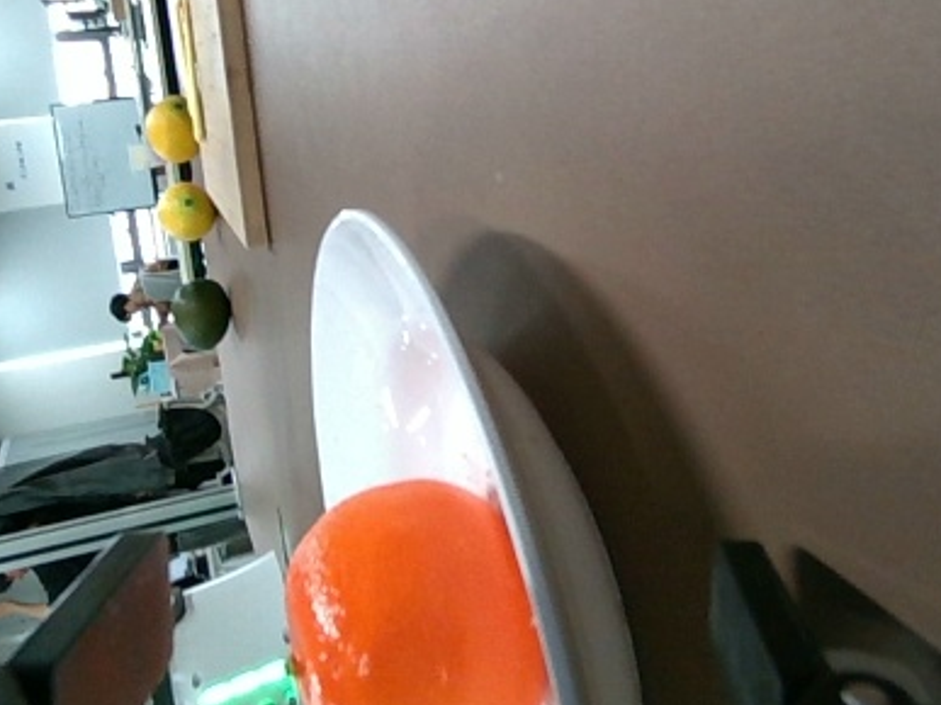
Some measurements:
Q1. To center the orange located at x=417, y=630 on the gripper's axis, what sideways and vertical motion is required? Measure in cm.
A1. It's 1.0 cm left and 3.5 cm down in the gripper's frame.

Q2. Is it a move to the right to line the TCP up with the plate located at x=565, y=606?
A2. Yes

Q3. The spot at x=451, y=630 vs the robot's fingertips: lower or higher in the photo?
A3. In the photo, the spot at x=451, y=630 appears lower than the robot's fingertips.

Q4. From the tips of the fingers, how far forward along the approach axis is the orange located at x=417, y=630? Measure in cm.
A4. Around 3.8 cm forward.

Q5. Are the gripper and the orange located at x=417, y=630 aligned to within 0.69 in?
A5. No

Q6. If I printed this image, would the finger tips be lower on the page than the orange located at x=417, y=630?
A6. No.

